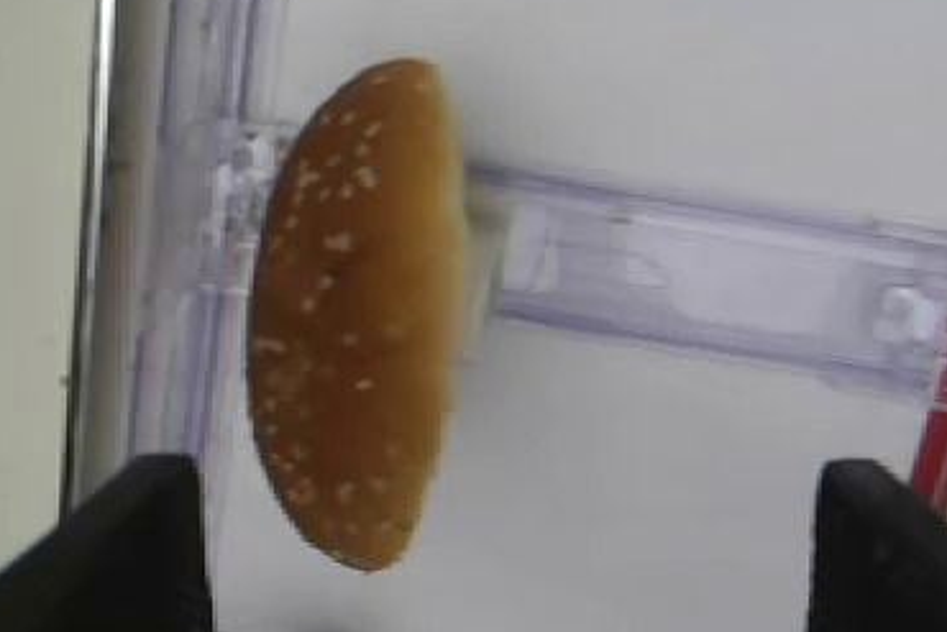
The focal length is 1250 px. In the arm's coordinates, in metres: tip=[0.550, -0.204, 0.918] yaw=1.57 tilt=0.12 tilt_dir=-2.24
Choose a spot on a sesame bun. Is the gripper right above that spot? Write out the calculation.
Sesame bun: at (359, 275)
Going straight down, the gripper lands at: (571, 157)
Gap right in the image ~ -0.028 m
Gap up in the image ~ 0.002 m
Image right, in the arm's axes = (cos(yaw), sin(yaw)) = (cos(1.57), sin(1.57)) = (0.001, 1.000)
Image up, in the arm's axes = (-sin(yaw), cos(yaw)) = (-1.000, 0.001)
Move = gap right * image right + gap up * image up = -0.028 * (0.001, 1.000) + 0.002 * (-1.000, 0.001) = (-0.002, -0.028) m
New position = tip + move = (0.550, -0.204) + (-0.002, -0.028) = (0.548, -0.232) m
Length of the move = sqrt((-0.002)**2 + (-0.028)**2) = 0.028 m
Lined up (within 0.02 m)? 0.028 >= 0.02, so no
